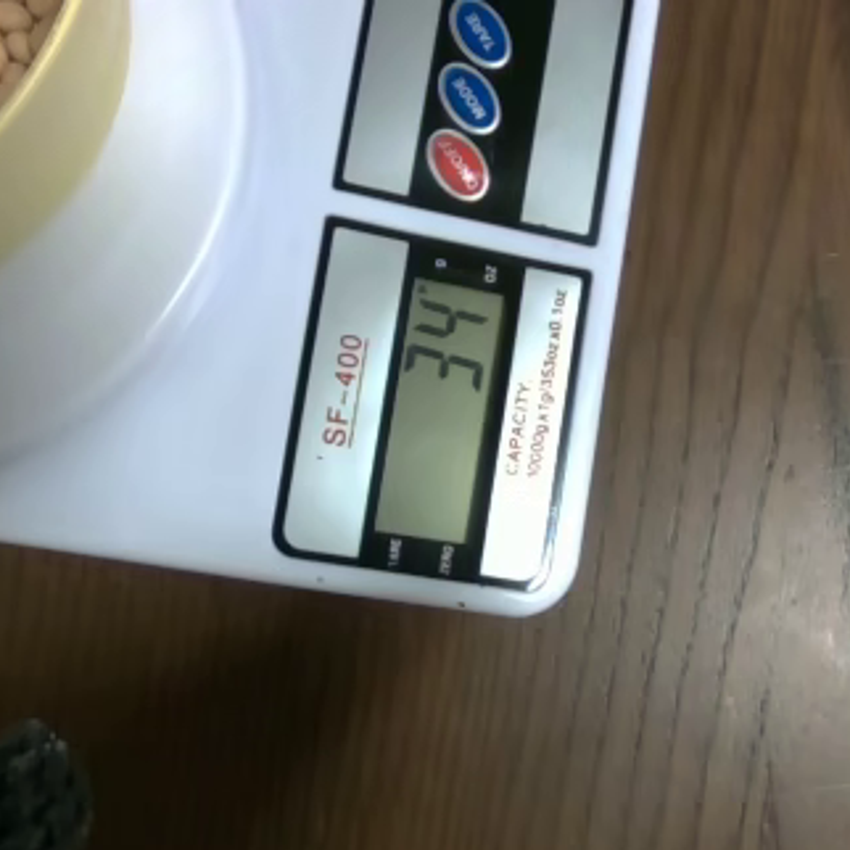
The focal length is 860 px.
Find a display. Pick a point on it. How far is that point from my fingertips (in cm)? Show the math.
Where the fingertips would meet: pixel (479, 780), depth ≈ 9.5 cm
Display: pixel (444, 386), depth ≈ 17.5 cm
Ahead = object depth − fingertip depth = 17.5 − 9.5 = 8.0 cm
Right of the fingertips ≈ -0.8 cm
Down from the fingertips ≈ -5.2 cm
Distance = √(ahead² + right² + down²) = √(8.0² + (-0.8)² + (-5.2)²) = 9.6 cm
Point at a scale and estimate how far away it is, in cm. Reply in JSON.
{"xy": [262, 384], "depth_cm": 16.7}
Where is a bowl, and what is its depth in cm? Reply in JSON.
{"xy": [3, 186], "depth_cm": 11.9}
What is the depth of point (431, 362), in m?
0.174
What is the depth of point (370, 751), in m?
0.188
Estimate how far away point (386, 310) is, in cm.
17.3
